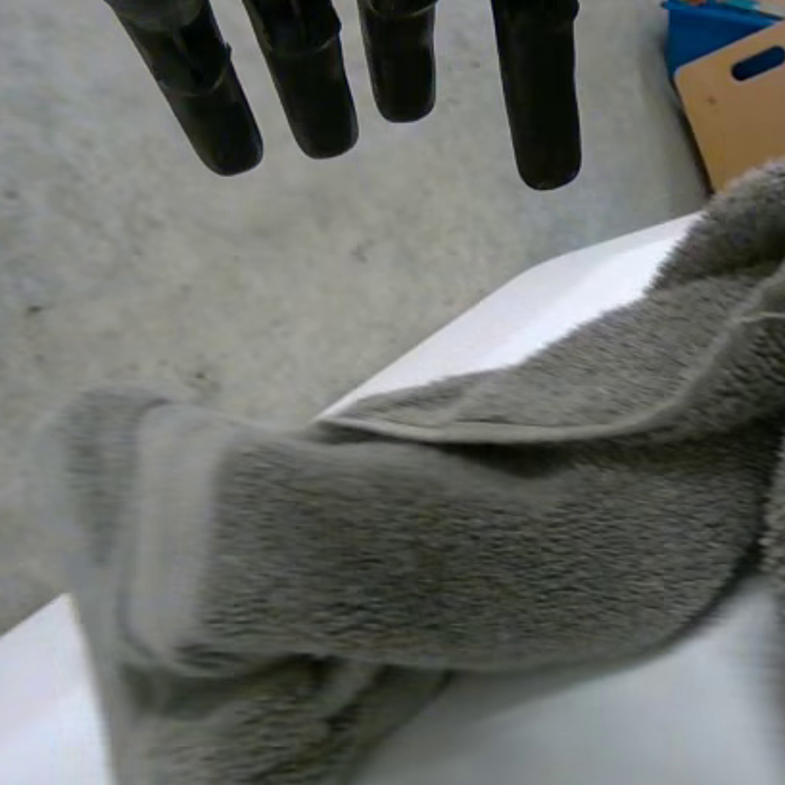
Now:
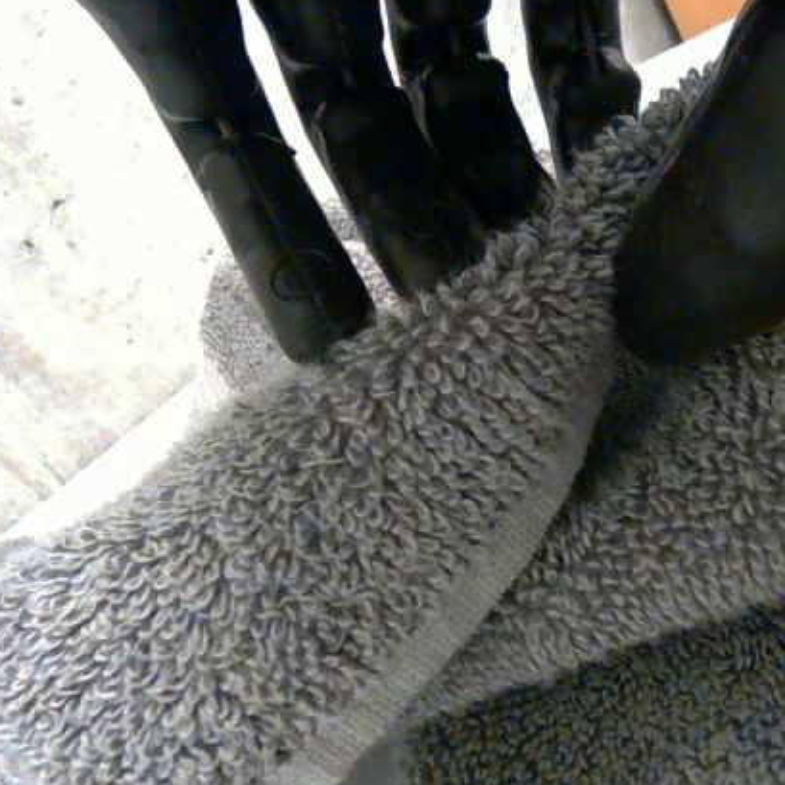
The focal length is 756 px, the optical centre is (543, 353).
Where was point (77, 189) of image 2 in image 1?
[60, 296]
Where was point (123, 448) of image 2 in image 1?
[56, 612]
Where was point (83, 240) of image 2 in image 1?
[55, 355]
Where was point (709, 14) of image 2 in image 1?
[742, 165]
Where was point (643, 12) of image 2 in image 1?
[677, 156]
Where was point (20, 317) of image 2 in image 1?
out of view
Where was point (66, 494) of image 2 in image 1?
out of view
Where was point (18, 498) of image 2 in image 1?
out of view
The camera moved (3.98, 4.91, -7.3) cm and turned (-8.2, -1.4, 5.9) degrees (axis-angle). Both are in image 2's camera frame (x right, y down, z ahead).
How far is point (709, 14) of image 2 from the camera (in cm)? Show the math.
Same point in image 1: (742, 165)
Lens distortion: small
Corrected for the turn = (742, 165) rotated by (8.2, 1.4, -5.9) degrees = (745, 21)
Parallax in x = 745 - 709 = 36 px
Pixels from centre = 745 - 543 = 202 px
Depth = (focal length * move right - pixels from centre * move ahead) / parallax = (756 * 3.98 - 202 * (-7.3)) / 36 = (3008.88 - (-1474.6)) / 36 = 4483.48 / 36 = 124.5 cm
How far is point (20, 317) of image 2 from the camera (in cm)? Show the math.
Same point in image 1: out of view, so can't triangulate
Estimated depth ≈ 53.5 cm
